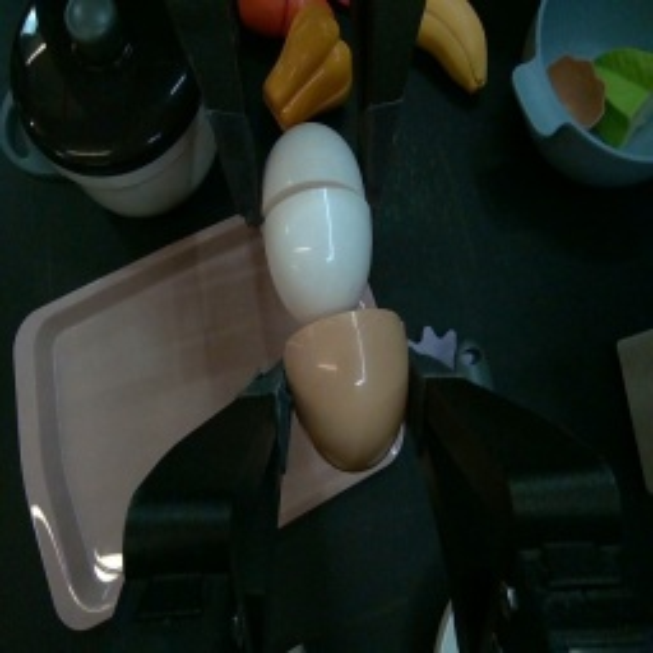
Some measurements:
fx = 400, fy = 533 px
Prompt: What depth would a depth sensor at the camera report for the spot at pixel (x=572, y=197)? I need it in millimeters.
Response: 306 millimeters.

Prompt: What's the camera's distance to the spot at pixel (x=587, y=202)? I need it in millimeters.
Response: 304 millimeters.

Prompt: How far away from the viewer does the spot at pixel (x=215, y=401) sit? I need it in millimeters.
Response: 264 millimeters.

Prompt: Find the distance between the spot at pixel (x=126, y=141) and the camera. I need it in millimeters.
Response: 213 millimeters.

